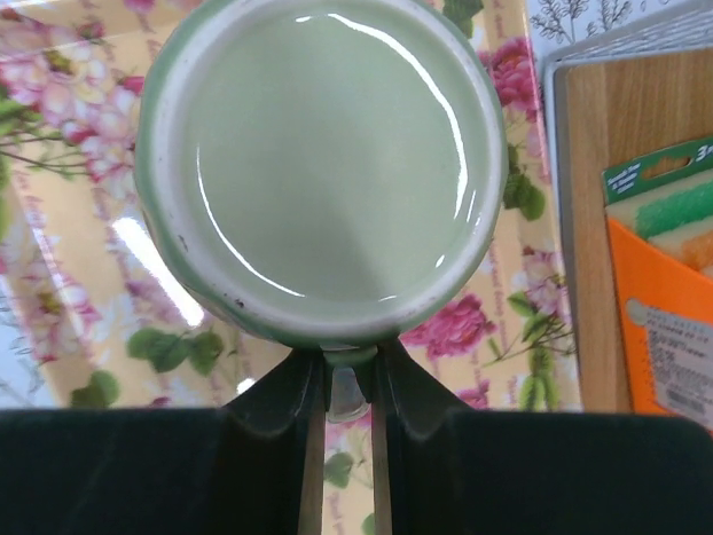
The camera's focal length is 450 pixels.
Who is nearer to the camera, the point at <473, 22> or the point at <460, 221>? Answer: The point at <460, 221>.
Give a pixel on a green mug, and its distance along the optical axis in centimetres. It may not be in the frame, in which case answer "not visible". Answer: <327, 163>, 9.2 centimetres
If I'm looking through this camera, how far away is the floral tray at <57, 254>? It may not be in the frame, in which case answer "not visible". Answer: 16.7 centimetres.
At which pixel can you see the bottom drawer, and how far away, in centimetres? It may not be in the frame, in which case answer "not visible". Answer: not visible
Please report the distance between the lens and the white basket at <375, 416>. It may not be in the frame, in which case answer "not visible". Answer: not visible
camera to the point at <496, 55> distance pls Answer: 18.9 centimetres.
